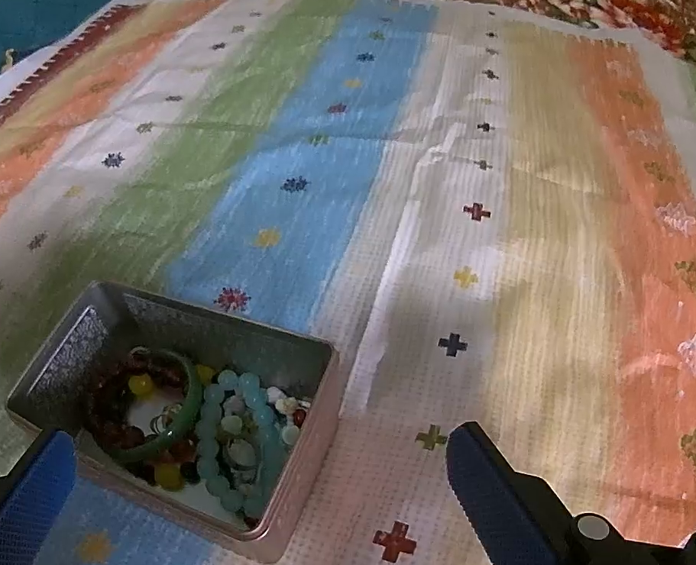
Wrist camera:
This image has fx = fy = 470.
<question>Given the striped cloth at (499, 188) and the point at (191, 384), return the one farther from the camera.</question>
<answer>The striped cloth at (499, 188).</answer>
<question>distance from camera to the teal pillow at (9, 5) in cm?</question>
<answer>Approx. 57.3 cm.</answer>
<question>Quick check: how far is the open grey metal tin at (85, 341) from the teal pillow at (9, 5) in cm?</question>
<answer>Approx. 78.5 cm.</answer>
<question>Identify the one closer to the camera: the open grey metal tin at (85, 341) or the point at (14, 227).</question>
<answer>The open grey metal tin at (85, 341).</answer>
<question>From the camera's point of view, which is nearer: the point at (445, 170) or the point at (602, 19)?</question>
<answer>The point at (445, 170).</answer>
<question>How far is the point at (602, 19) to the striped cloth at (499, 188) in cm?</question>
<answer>Approx. 52.6 cm.</answer>
